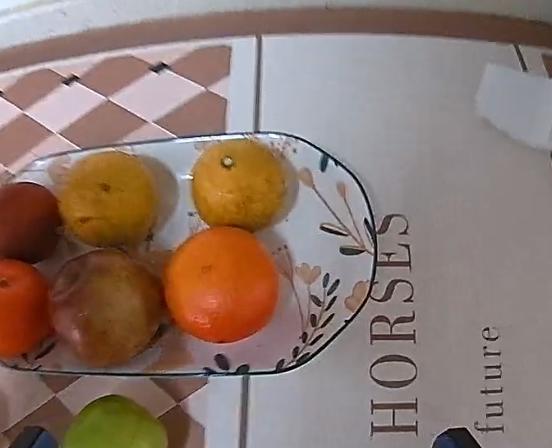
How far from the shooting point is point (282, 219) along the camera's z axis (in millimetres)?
322

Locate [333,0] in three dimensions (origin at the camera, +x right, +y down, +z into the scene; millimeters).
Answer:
(51, -197, 414)

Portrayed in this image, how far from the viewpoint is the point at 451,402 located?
27.2 cm

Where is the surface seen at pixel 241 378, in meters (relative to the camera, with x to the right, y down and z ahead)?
(-0.020, 0.090, 0.287)

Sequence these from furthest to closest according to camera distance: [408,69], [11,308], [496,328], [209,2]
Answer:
[209,2] > [408,69] > [496,328] > [11,308]

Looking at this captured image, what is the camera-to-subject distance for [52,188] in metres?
0.34

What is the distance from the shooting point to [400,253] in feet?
1.03

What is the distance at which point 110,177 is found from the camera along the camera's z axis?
280mm

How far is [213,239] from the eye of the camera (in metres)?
0.27

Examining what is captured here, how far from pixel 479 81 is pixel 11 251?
14.34 inches

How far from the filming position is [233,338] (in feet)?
0.87

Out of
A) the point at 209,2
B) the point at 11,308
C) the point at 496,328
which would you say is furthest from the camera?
the point at 209,2

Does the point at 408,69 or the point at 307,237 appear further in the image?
the point at 408,69

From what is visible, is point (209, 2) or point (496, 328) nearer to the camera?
point (496, 328)

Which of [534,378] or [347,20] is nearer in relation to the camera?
[534,378]

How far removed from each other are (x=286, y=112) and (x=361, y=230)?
122 mm

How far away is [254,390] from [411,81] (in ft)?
0.85

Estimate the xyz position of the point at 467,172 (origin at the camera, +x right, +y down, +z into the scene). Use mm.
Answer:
(134, -39, 339)

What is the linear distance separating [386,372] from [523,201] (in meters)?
0.16

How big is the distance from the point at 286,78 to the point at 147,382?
0.25 metres

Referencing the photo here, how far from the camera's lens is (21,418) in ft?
0.93

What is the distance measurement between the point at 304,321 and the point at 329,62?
21.4 cm

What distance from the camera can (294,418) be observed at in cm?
27.5
